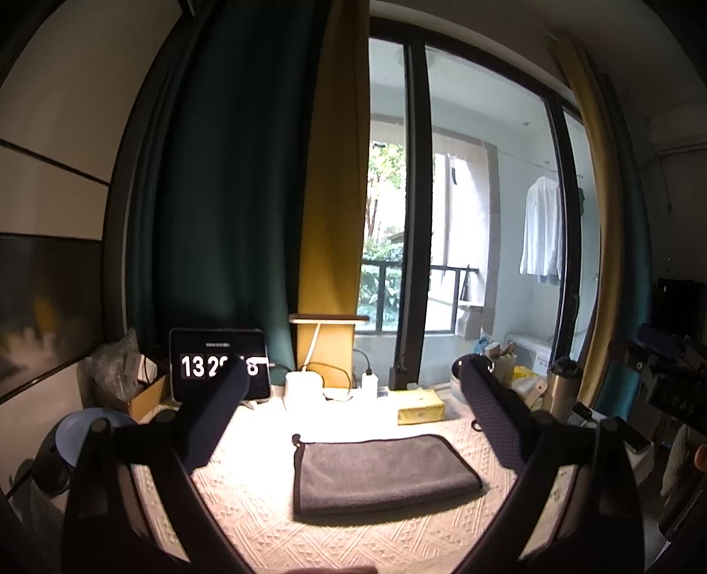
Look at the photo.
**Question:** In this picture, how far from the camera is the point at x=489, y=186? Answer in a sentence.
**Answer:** Along the camera's viewing axis, the point at x=489, y=186 is 224.5 centimetres out.

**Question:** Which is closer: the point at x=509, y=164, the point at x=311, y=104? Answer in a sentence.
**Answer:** Of the point at x=509, y=164 and the point at x=311, y=104, the lower depth value goes to the point at x=311, y=104.

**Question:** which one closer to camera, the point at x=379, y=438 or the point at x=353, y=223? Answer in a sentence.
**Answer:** Of the point at x=379, y=438 and the point at x=353, y=223, the camera is closer to the point at x=379, y=438.

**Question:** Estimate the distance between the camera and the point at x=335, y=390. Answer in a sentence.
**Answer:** From the lens, the point at x=335, y=390 is about 69.6 centimetres away.

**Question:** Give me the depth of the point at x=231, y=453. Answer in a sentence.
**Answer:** The point at x=231, y=453 sits 39.0 centimetres from the camera.

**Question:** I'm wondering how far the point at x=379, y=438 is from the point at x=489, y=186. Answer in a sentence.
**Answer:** Between the point at x=489, y=186 and the point at x=379, y=438, the distance is 251.5 centimetres.

